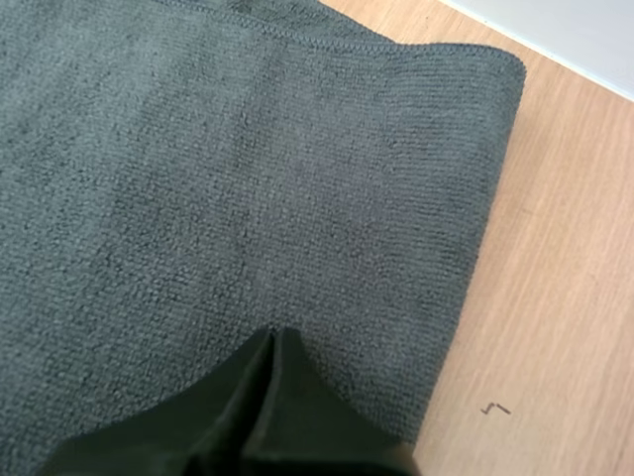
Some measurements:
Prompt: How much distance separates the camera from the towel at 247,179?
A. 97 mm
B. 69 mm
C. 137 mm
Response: C. 137 mm

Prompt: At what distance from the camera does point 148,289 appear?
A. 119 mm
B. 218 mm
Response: A. 119 mm

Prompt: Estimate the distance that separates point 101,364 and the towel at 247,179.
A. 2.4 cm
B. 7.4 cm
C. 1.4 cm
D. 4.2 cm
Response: B. 7.4 cm

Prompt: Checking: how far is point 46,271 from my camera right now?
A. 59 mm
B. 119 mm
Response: B. 119 mm

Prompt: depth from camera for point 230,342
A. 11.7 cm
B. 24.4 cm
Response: A. 11.7 cm

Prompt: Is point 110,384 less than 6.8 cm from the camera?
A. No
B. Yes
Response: A. No

